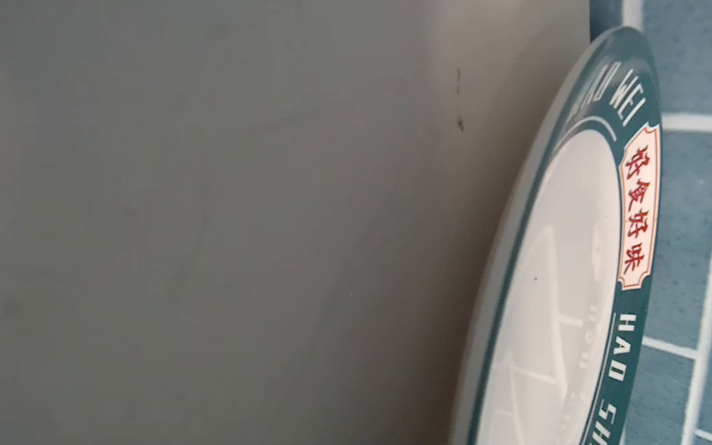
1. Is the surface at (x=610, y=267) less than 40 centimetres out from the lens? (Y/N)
Y
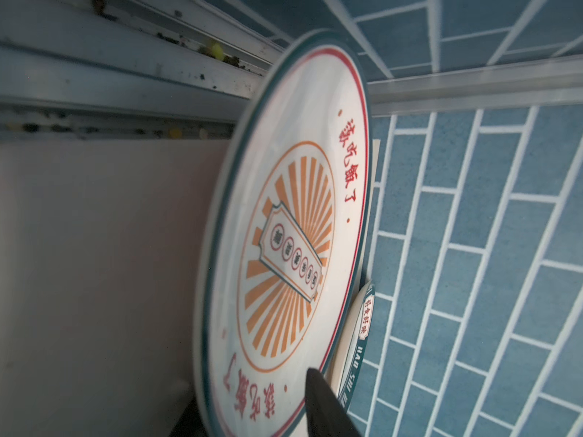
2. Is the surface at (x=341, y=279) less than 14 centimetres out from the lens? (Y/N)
N
